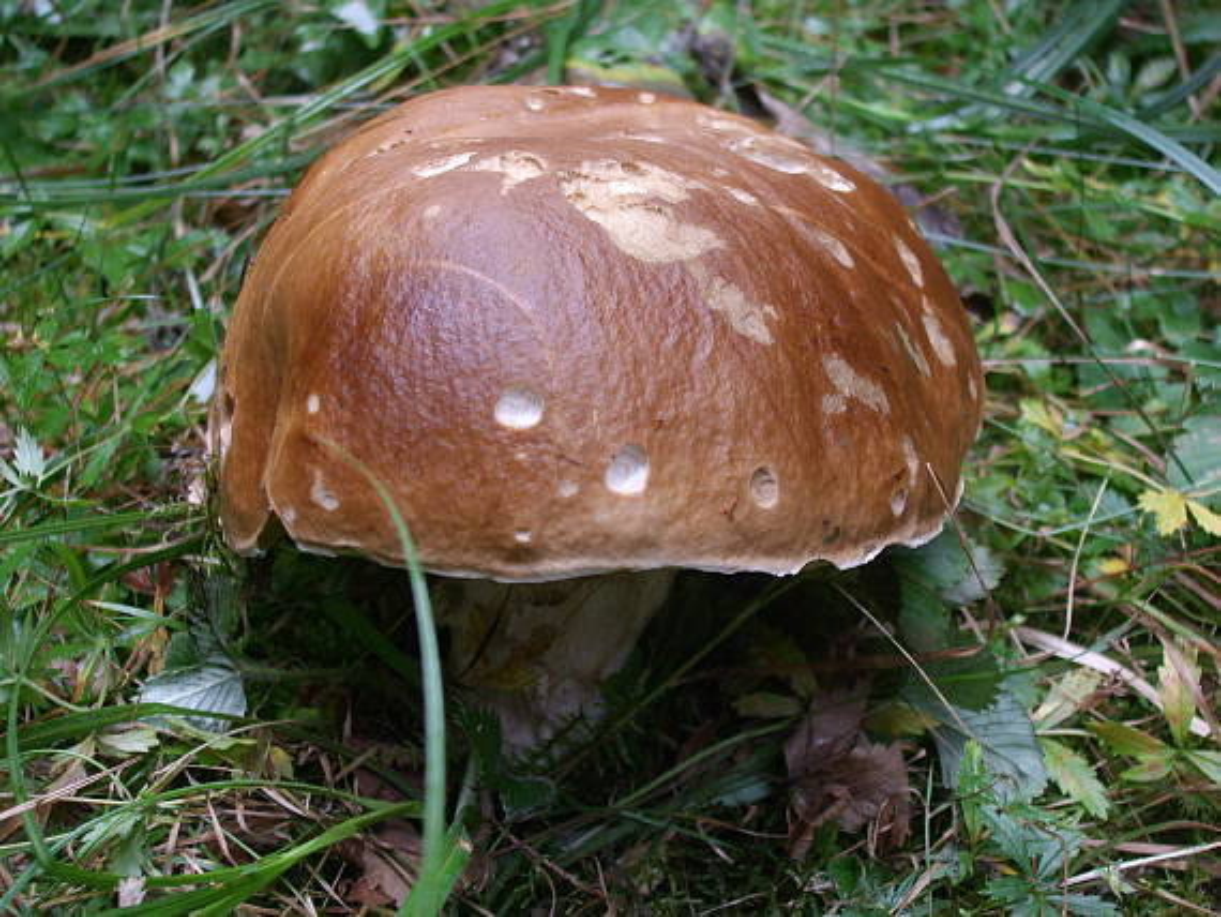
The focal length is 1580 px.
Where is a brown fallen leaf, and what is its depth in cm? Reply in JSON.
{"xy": [845, 776], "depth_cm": 34.7}
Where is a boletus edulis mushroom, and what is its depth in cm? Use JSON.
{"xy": [590, 369], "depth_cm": 28.1}
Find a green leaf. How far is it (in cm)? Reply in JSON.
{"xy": [995, 746], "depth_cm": 35.3}
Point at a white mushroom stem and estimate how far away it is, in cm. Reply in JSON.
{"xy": [545, 643], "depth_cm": 34.6}
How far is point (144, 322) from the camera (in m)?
0.430
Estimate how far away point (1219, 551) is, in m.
0.378
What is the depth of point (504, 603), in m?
0.342
